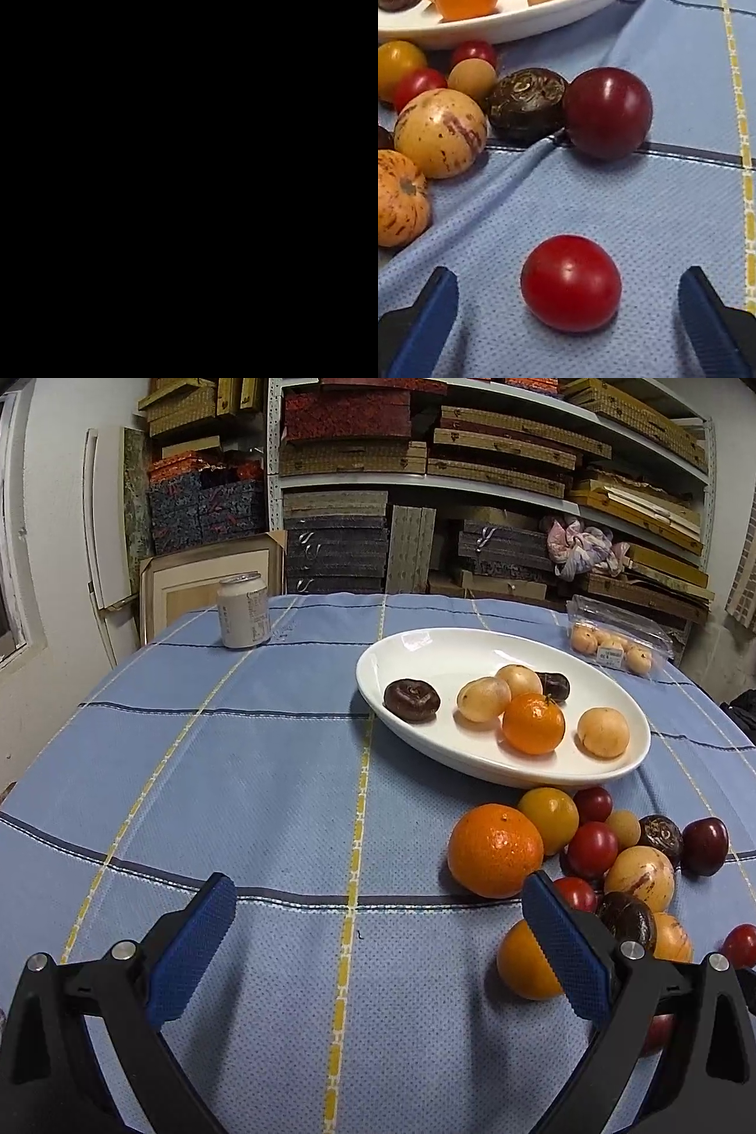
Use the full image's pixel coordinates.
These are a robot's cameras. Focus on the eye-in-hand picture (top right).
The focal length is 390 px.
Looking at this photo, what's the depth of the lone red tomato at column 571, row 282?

about 116 mm

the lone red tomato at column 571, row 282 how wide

about 32 mm

